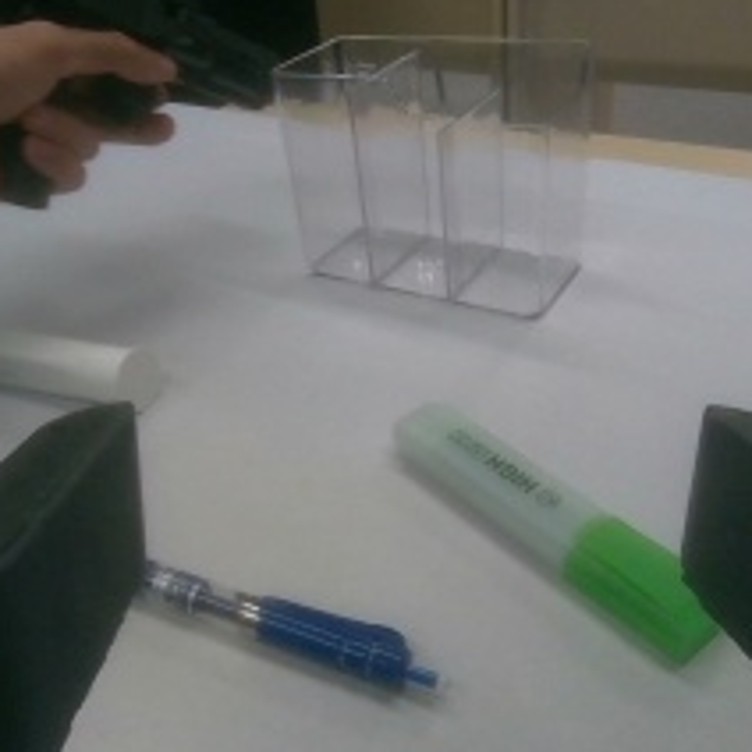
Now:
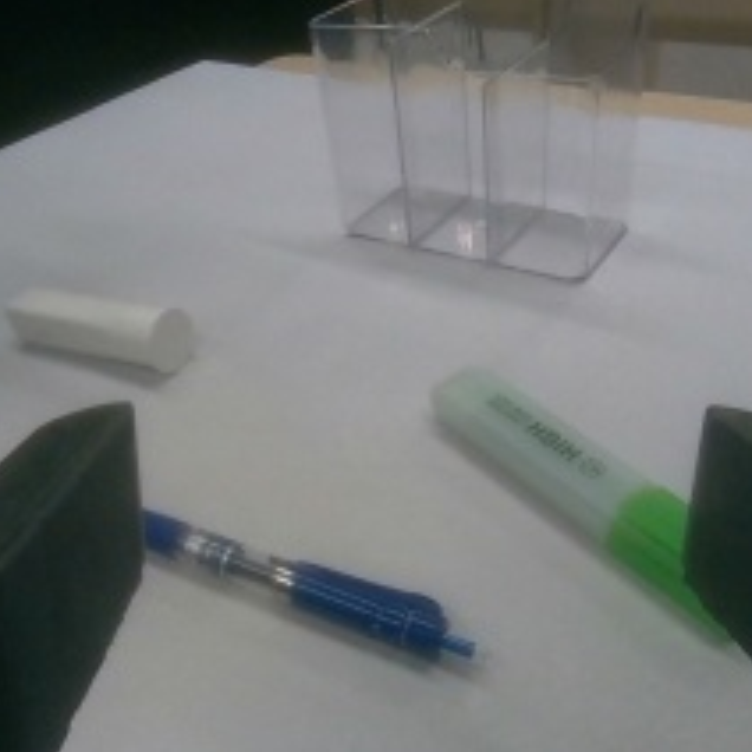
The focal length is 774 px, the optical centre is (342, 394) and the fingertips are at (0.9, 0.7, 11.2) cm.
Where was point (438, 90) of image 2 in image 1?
[396, 135]
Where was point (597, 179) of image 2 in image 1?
[550, 219]
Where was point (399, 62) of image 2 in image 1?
[358, 108]
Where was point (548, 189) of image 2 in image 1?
[503, 229]
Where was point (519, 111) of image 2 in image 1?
[474, 155]
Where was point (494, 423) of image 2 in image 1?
[454, 457]
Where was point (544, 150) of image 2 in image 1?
[499, 192]
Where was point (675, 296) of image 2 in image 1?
[628, 331]
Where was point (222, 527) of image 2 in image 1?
[188, 564]
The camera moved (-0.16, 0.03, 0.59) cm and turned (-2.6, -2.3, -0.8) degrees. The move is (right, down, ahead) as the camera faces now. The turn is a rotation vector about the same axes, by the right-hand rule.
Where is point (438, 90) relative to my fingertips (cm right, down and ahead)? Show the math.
In image 1: (396, 135)
Lens distortion: small
With the camera's turn undone = (396, 135) rotated by (2.6, 2.3, 0.8) degrees = (432, 95)
Parallax in x = 432 - 438 = -6 px, too small to triangulate
Depth by eye ≈ 30.7 cm
Right of the camera = (x - centre x) · depth / focal length = (438 - 342) · 30.7 / 774 = 3.8 cm
Down from the camera = (y - centre y) · depth / focal length = (90 - 394) · 30.7 / 774 = -12.1 cm
Offset = (right, down, depth) - fingertips = (3.8, -12.1, 30.7) - (0.9, 0.7, 11.2) = (2.9, -12.8, 19.5) cm
Between the fingers? no
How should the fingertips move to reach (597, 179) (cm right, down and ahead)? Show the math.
In image 1: (550, 219)
Lens distortion: small
With the camera's turn undone = (550, 219) rotated by (2.6, 2.3, 0.8) degrees = (589, 183)
Parallax in x = 589 - 597 = -8 px, too small to triangulate
Depth by eye ≈ 30.1 cm
Right of the camera = (x - centre x) · depth / focal length = (597 - 342) · 30.1 / 774 = 9.9 cm
Down from the camera = (y - centre y) · depth / focal length = (179 - 394) · 30.1 / 774 = -8.4 cm
Offset = (right, down, depth) - fingertips = (9.9, -8.4, 30.1) - (0.9, 0.7, 11.2) = (9.0, -9.1, 18.9) cm
Between the fingers? no
